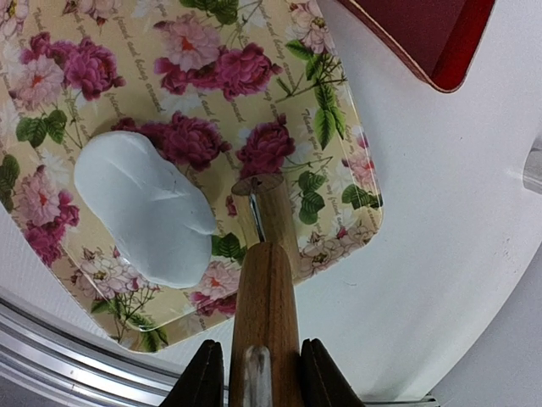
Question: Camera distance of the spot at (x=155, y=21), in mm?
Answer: approx. 127 millimetres

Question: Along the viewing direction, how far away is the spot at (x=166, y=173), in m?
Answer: approx. 0.149 metres

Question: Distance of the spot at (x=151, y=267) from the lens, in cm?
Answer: approx. 15.4 centimetres

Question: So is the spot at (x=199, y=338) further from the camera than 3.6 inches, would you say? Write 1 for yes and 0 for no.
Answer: 1

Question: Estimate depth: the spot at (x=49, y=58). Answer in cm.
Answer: approx. 11.6 centimetres

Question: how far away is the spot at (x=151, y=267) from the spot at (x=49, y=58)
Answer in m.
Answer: approx. 0.133 metres

